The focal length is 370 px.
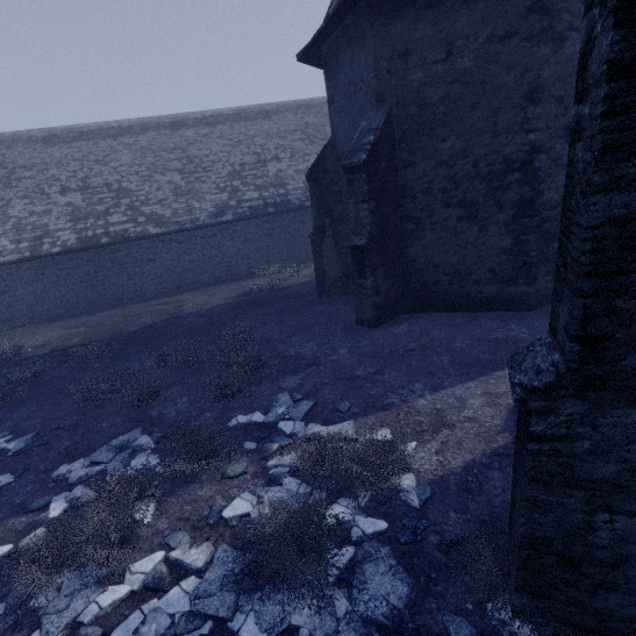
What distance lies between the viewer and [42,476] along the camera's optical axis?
5929 mm

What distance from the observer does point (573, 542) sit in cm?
268

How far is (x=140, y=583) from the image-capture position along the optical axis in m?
3.85

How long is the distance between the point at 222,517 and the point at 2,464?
15.7ft

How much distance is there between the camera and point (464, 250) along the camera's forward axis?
931 cm

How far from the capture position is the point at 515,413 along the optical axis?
18.7 feet

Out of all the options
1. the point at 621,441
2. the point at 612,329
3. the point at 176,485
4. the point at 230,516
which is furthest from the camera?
the point at 176,485

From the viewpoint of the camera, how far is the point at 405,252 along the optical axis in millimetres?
9830

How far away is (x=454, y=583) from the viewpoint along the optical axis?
340 centimetres

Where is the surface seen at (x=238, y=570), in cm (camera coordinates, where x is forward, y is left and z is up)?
(375, 81, -258)

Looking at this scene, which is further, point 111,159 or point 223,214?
point 111,159

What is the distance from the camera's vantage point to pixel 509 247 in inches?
352

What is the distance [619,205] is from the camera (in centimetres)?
190

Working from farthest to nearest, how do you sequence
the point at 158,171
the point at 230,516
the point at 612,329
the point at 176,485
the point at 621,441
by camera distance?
the point at 158,171 → the point at 176,485 → the point at 230,516 → the point at 621,441 → the point at 612,329

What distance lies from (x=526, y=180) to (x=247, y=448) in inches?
316

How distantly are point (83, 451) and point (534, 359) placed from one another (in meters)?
7.11

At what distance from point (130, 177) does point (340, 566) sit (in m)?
20.8

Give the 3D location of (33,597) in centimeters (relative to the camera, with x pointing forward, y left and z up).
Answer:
(395, 313, -306)

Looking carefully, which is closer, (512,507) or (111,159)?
(512,507)

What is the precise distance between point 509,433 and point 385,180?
631cm

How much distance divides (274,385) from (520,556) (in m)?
5.40

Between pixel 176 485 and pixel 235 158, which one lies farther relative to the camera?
pixel 235 158

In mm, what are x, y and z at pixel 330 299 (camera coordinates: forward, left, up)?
(12848, -417, 637)
